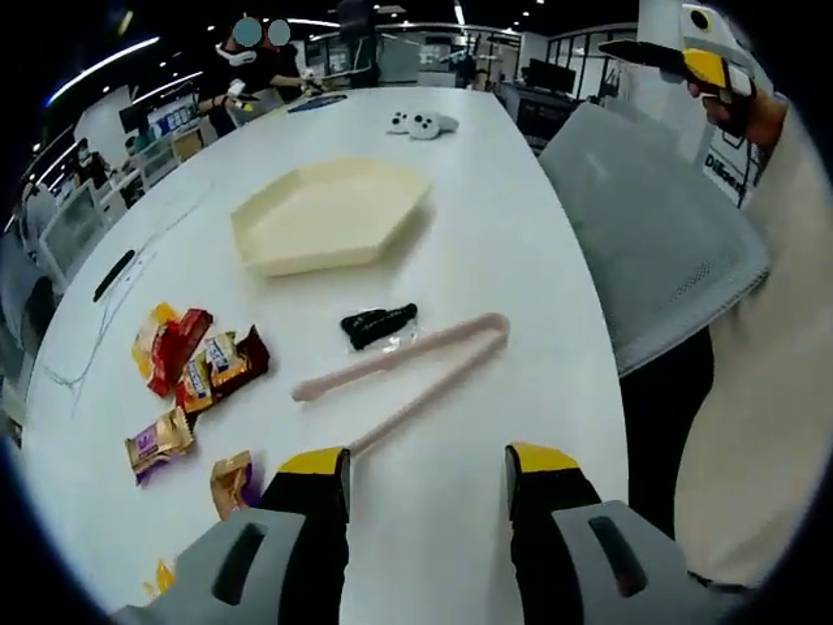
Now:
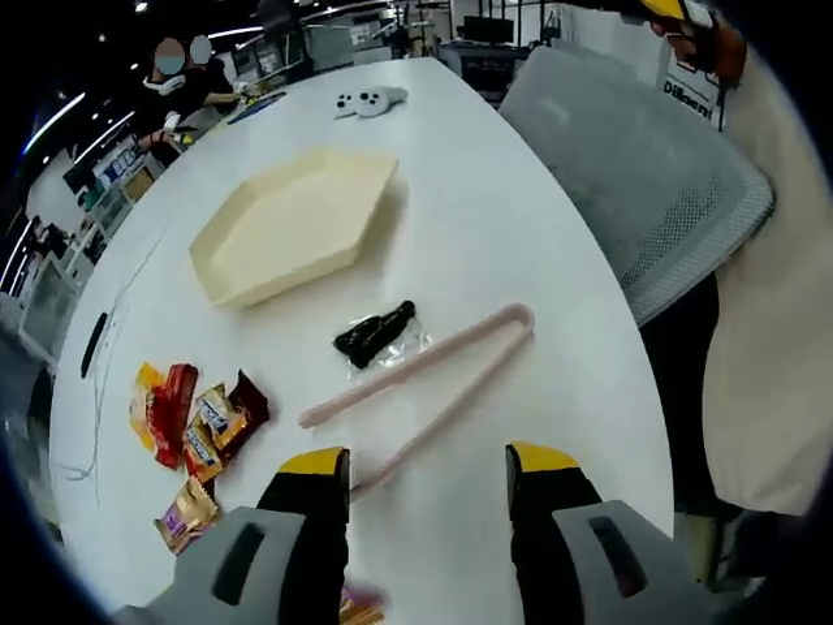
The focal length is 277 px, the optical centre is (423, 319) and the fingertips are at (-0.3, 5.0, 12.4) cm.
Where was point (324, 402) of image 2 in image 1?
[319, 377]
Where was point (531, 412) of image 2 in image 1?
[493, 411]
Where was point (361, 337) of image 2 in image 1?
[364, 323]
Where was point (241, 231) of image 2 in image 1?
[282, 210]
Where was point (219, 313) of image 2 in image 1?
[247, 274]
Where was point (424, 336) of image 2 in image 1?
[418, 335]
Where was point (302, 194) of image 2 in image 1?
[343, 193]
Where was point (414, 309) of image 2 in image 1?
[416, 312]
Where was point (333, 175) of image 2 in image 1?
[375, 182]
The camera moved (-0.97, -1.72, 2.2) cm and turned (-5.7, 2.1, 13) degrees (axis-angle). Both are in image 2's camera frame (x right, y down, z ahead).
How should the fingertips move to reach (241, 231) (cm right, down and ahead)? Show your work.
Match in image 1: (282, 210)
Lens distortion: too large to triangulate
Depth by eye ~ 23.0 cm
Right of the camera ~ -18.8 cm
Down from the camera ~ -9.2 cm
From the fingertips = (right, down, depth) - fingertips = (-18.8, -9.2, 23.0) - (-0.3, 5.0, 12.4) = (-18.5, -14.2, 10.6) cm
Would closing now pinch that exact spot? no
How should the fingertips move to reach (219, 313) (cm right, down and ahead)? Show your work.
Match in image 1: (247, 274)
Lens distortion: too large to triangulate
Depth by eye ~ 18.7 cm
Right of the camera ~ -17.2 cm
Down from the camera ~ -0.6 cm
From the fingertips = (right, down, depth) - fingertips = (-17.2, -0.6, 18.7) - (-0.3, 5.0, 12.4) = (-16.9, -5.6, 6.3) cm
Would closing now pinch that exact spot? no
